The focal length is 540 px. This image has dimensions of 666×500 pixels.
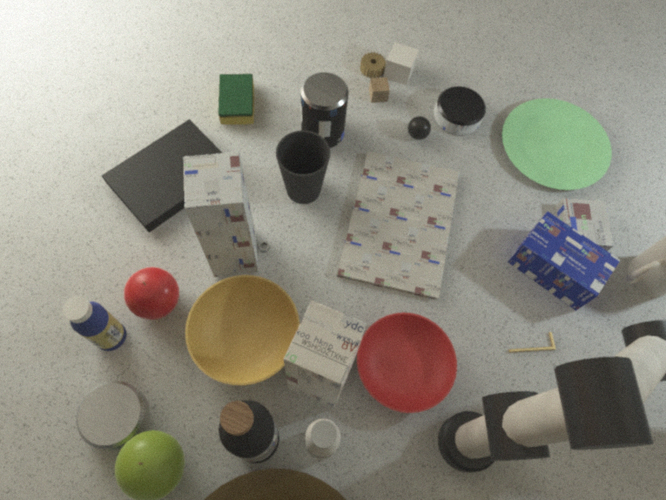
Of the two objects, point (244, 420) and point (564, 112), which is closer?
point (244, 420)

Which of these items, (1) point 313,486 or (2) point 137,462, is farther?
(1) point 313,486

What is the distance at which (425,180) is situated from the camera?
885mm

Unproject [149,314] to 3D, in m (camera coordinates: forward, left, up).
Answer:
(0.736, 0.251, -0.088)

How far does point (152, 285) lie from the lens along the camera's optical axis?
0.730 metres

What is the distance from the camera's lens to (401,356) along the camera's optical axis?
769 mm

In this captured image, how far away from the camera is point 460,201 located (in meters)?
0.884

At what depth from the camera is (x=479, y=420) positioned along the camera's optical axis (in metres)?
0.615

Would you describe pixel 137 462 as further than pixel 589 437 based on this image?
Yes

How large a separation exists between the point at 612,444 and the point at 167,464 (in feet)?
1.595

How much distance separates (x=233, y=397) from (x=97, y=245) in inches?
12.49

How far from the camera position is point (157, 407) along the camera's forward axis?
730 millimetres

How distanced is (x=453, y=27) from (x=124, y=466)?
93.1 cm

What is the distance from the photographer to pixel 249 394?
2.435ft

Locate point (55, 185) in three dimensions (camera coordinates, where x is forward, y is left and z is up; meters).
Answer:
(0.863, 0.443, 0.102)

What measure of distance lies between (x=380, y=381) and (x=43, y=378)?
1.514 feet

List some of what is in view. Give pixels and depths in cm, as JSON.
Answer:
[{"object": "mug", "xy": [660, 266], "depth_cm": 75.5}, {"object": "bowl", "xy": [407, 362], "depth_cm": 76.6}, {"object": "can", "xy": [112, 415], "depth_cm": 69.0}, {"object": "plate", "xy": [556, 144], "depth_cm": 93.5}]

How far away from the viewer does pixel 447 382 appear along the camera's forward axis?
0.737 metres
